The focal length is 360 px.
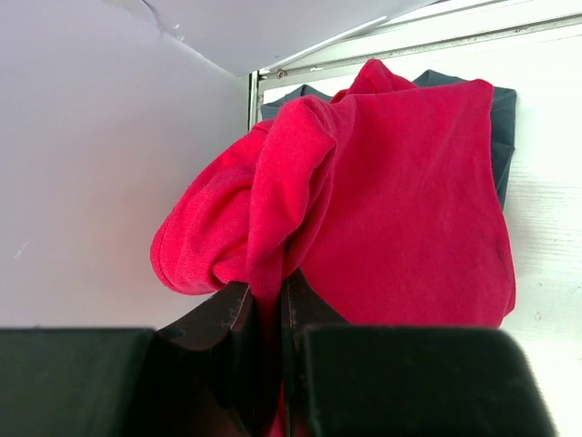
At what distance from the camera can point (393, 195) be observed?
0.20 m

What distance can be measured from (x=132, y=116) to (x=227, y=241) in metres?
0.33

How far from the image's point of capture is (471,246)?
0.23m

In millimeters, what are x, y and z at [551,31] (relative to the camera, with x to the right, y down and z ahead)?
(228, -166, 303)

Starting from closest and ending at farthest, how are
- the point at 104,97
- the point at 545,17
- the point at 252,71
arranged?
the point at 545,17
the point at 104,97
the point at 252,71

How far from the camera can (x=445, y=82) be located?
336mm

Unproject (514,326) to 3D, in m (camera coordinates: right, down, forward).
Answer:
(0.206, 0.092, 0.319)

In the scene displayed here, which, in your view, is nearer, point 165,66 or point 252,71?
point 165,66

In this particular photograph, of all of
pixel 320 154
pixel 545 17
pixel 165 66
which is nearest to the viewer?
pixel 320 154

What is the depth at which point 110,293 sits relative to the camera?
1.220 ft

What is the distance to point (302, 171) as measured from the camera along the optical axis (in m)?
0.11

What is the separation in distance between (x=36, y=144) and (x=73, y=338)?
347mm

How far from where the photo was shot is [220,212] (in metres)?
0.13

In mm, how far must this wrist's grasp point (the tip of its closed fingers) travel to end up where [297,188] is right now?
47

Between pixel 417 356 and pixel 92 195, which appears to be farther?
pixel 92 195

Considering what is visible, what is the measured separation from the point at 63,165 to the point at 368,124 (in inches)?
11.15

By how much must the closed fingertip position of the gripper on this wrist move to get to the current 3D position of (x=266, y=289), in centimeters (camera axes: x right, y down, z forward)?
(0.0, 0.2, -4.4)

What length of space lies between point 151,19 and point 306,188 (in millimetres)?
367

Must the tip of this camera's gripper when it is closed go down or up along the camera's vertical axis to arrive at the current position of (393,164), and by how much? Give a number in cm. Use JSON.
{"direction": "up", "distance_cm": 5.1}

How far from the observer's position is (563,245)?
299mm

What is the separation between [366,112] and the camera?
0.650 feet

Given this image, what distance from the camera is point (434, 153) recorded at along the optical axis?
8.71 inches

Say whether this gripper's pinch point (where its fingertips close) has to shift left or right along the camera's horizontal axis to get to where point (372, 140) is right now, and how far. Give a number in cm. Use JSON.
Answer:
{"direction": "right", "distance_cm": 5.2}

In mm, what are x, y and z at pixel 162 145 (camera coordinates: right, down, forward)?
(-147, -94, 419)

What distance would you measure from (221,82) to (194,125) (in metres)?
0.09

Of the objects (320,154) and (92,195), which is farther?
(92,195)

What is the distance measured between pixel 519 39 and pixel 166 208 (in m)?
0.40
